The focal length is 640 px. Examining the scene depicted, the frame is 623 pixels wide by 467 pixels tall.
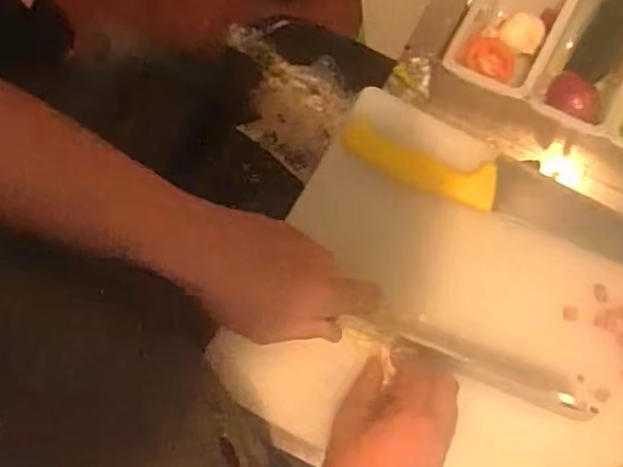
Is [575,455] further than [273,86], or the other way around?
[273,86]

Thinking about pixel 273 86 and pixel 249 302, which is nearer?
pixel 249 302

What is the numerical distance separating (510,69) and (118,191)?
1.155ft

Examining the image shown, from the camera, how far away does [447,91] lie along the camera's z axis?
1.943ft

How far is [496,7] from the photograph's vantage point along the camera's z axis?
56.4 centimetres

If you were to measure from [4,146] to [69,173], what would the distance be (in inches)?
1.28

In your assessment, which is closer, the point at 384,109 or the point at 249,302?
the point at 249,302

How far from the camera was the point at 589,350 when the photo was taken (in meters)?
0.502

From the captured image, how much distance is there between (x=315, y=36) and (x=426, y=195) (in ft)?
1.426

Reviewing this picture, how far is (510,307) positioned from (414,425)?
152mm

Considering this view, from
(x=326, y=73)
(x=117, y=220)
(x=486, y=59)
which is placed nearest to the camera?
(x=117, y=220)

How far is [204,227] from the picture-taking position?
0.411 m

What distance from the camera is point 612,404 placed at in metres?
0.487

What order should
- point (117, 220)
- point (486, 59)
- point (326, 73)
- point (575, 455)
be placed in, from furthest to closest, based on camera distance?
point (326, 73) → point (486, 59) → point (575, 455) → point (117, 220)

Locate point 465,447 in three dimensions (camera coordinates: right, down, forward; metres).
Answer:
(0.123, 0.170, 0.495)

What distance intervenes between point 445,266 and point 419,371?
10.9 cm

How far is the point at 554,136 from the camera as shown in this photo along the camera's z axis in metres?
0.555

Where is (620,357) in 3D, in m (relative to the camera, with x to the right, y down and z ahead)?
(0.252, 0.101, 0.494)

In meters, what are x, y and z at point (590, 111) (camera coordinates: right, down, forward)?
(0.225, -0.099, 0.496)

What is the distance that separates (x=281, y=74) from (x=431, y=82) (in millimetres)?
400

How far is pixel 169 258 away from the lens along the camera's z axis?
393 millimetres

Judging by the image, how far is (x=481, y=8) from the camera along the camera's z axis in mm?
571

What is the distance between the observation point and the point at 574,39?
54.8cm
